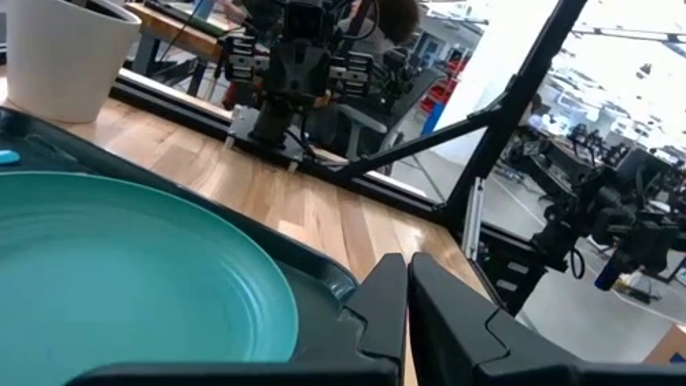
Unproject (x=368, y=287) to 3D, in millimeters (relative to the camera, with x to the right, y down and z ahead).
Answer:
(5, 18, 84)

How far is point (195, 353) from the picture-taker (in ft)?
1.009

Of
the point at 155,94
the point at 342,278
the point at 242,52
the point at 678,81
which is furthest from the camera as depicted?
the point at 678,81

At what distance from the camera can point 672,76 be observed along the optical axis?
155.20 inches

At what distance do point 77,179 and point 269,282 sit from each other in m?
0.174

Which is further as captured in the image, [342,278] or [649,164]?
[649,164]

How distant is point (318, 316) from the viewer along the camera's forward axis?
1.359 feet

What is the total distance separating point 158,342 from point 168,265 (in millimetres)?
87

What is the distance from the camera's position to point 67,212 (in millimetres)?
355

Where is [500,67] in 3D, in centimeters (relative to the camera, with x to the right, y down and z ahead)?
(169.3, -134.4, 467.1)

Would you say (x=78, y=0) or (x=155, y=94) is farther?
(x=155, y=94)

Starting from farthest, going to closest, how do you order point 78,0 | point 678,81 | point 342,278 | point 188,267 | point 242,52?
point 678,81 → point 242,52 → point 78,0 → point 342,278 → point 188,267

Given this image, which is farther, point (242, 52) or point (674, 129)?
point (674, 129)

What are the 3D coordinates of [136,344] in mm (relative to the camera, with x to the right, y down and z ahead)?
(-133, 97, 294)

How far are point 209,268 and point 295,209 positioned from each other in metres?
0.235

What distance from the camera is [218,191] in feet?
1.859

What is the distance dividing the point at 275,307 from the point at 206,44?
1.437 metres

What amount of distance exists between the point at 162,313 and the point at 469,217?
1.824 ft

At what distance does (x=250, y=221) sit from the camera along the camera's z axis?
18.00 inches

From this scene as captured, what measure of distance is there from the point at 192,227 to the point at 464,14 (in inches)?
198.94

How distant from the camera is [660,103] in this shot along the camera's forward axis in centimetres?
404.1

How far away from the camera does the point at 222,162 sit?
0.655m

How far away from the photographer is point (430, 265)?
9.3 centimetres
